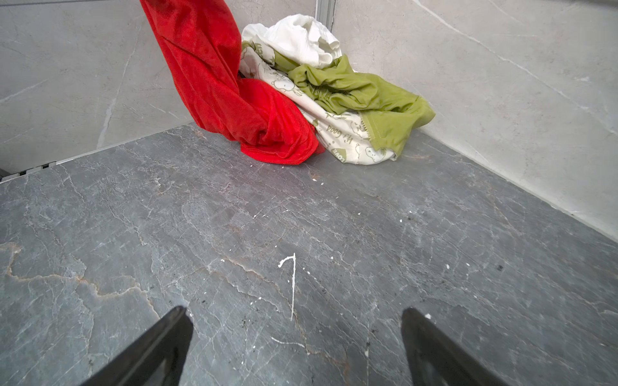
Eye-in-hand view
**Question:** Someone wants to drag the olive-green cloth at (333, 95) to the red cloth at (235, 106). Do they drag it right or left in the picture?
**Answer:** left

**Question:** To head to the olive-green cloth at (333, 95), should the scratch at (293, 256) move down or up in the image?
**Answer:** up

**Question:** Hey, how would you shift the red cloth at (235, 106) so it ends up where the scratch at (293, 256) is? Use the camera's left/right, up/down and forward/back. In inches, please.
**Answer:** 2.9 in to the right, then 7.0 in down, then 0.6 in back

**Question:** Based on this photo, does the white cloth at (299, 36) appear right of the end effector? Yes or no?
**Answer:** yes

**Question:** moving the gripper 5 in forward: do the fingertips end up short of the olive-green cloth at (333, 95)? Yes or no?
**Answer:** yes

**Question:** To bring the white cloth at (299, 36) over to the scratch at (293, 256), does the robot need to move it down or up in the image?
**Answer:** down

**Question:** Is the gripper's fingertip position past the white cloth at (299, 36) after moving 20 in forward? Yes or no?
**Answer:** yes

